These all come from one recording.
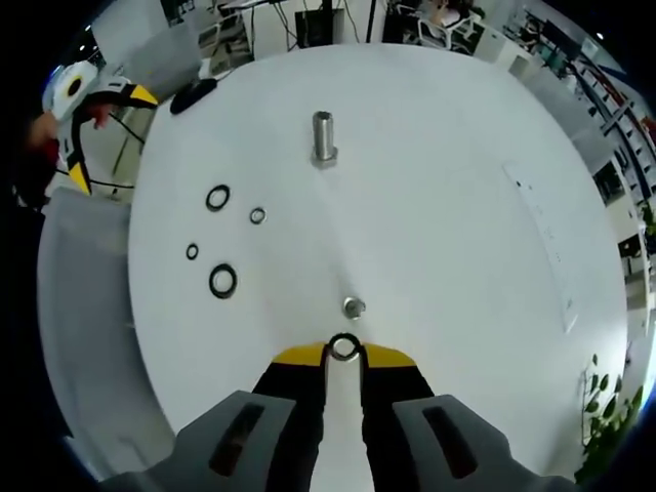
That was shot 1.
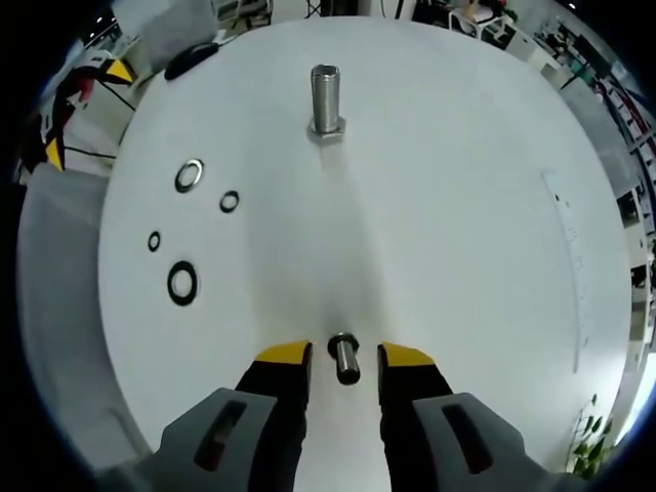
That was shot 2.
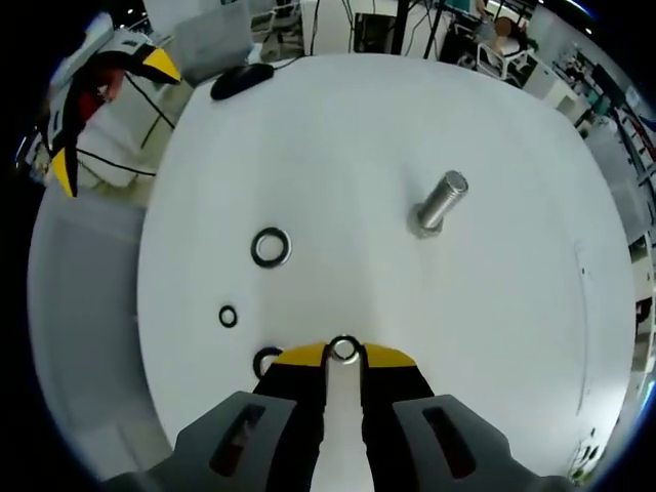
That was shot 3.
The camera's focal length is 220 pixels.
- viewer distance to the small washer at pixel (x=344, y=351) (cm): 11.9
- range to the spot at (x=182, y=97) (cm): 26.0
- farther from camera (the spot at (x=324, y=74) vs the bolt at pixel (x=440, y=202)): spot at (x=324, y=74)
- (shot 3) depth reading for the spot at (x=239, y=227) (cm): 17.8
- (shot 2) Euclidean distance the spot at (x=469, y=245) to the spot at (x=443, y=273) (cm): 3.5
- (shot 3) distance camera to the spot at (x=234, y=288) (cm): 16.3
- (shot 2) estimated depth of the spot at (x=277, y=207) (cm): 15.2
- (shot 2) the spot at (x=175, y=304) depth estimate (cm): 13.5
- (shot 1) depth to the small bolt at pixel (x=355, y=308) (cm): 19.0
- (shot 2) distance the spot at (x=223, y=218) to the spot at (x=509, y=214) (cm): 25.1
